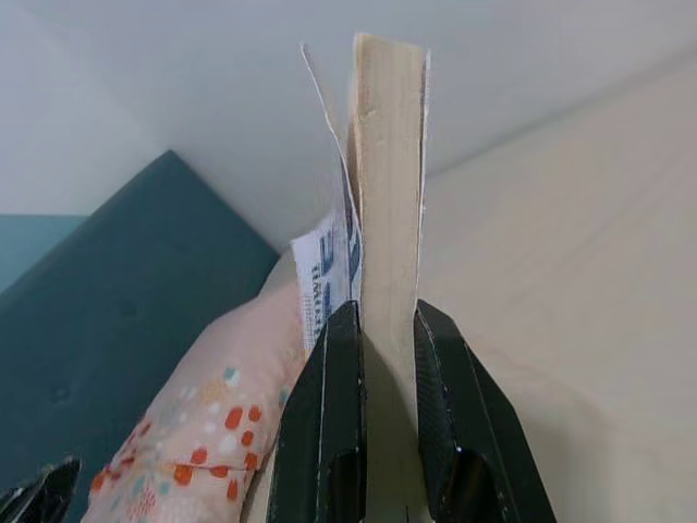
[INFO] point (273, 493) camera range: 6.3 cm
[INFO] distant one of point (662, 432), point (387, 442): point (662, 432)
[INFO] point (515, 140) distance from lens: 91.7 cm
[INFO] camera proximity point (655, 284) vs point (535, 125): point (655, 284)
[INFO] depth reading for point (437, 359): 8.0 cm
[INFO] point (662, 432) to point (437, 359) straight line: 44.1 cm
